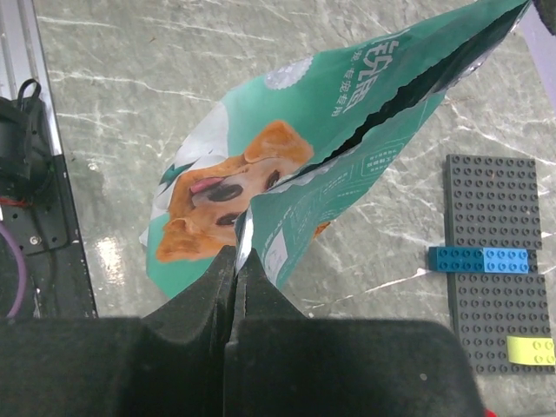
The range from the camera to pixel x=548, y=47 is 58.3 cm.
The scene depth at pixel x=90, y=43 is 49.5 cm.
Of pixel x=74, y=303 and pixel x=326, y=390, the more distant from the viewpoint is pixel x=74, y=303.
Of pixel x=256, y=290 and pixel x=0, y=46, the one farther from the camera is pixel x=0, y=46.
Going straight from pixel x=90, y=43 to pixel x=548, y=47 covers 66.5 cm.
The camera is separated from pixel x=142, y=187 by 47.7 cm.
The 3D distance between pixel x=256, y=290 and pixel x=0, y=46 comes to 57.7 cm.
